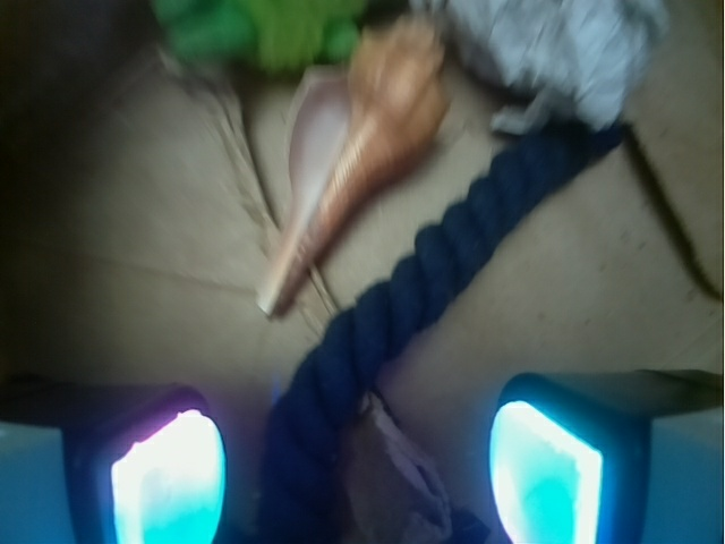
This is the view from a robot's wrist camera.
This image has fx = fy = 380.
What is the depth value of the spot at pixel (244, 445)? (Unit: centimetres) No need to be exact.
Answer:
11 cm from the camera.
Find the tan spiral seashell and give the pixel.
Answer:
(363, 142)
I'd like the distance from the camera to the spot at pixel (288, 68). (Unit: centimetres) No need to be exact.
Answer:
11 cm.
